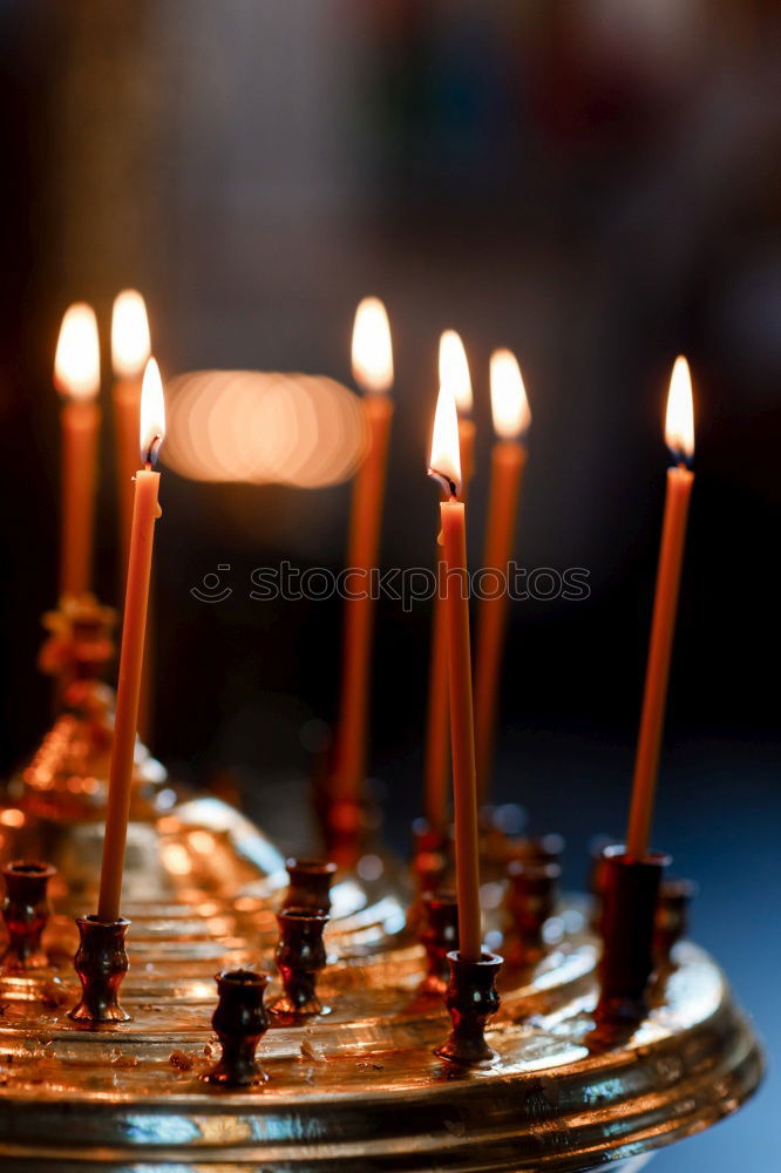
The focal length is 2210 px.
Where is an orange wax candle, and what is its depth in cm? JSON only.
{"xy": [457, 675], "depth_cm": 65.5}
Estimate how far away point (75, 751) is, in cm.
81.5
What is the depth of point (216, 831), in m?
0.824
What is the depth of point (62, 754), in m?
0.814
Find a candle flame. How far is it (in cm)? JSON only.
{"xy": [446, 442], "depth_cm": 66.0}
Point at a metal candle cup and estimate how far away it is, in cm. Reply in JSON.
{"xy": [627, 931], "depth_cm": 74.4}
